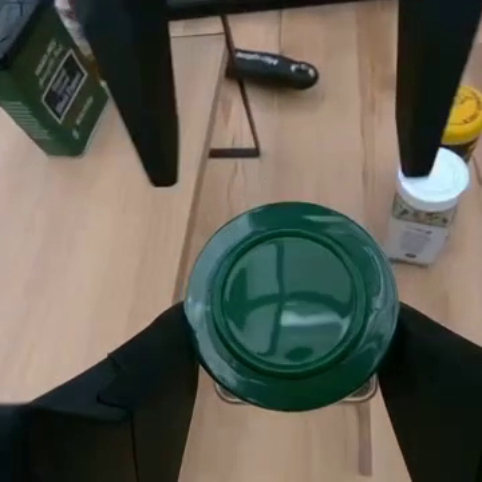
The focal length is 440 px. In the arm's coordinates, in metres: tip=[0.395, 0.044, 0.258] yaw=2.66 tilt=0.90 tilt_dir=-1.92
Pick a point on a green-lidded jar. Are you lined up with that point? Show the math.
Green-lidded jar: pixel (289, 301)
Spot straight below the gripper: (289, 321)
Gap right in the picture ≈ 0.002 m
Gap up in the picture ≈ -0.004 m
Picture right, in the arm's axes = (cos(yaw), sin(yaw)) = (cos(2.66), sin(2.66)) = (-0.886, 0.463)
Picture up, in the arm's axes = (-sin(yaw), cos(yaw)) = (-0.463, -0.886)
Move = gap right · picture right + gap up · picture up = 0.002 · (-0.886, 0.463) + (-0.004) · (-0.463, -0.886) = (0.000, 0.004) m
Goal = tip + move = (0.395, 0.044) + (0.000, 0.004) = (0.395, 0.048) m
Distance to move = √(0.000² + 0.004²) = 0.004 m
Lined up (within 0.02 m)? 0.004 < 0.02, so yes
